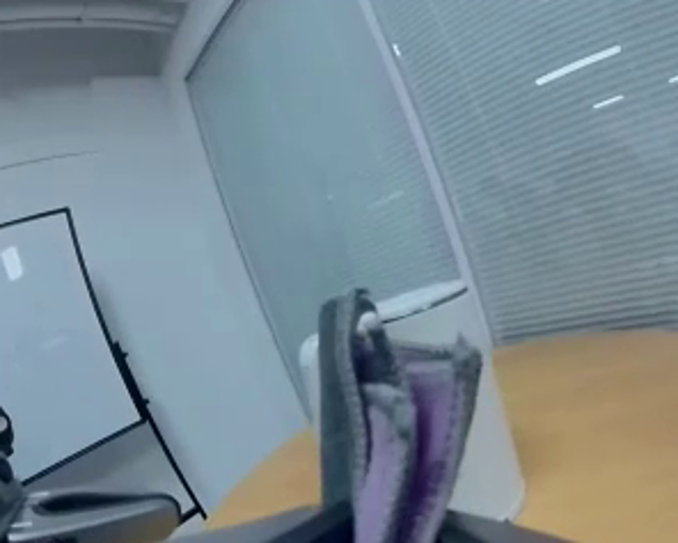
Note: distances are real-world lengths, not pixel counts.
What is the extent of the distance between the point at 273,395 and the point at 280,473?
1.152m

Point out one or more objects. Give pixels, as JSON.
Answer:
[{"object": "cloth", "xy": [397, 399]}]

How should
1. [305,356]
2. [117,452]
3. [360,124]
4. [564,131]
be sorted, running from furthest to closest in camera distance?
[117,452]
[360,124]
[564,131]
[305,356]

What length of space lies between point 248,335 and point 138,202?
0.876 m

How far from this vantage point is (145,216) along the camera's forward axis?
1.676m

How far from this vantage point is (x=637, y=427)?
32.3 centimetres

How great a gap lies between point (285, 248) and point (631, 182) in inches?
48.44

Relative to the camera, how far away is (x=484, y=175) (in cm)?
85.1

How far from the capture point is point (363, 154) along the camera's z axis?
3.623 ft

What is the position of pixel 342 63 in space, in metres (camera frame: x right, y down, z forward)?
(-0.002, -0.687, 1.086)

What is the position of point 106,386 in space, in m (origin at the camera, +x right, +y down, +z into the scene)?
(-0.893, 0.400, 1.160)

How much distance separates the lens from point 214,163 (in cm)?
174.9

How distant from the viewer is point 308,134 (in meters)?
1.252

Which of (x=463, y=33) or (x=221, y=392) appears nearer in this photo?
(x=463, y=33)

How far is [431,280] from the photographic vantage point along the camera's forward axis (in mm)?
1016

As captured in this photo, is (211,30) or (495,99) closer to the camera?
(495,99)

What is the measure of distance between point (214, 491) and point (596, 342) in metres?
1.710

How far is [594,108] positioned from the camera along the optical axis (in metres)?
0.633
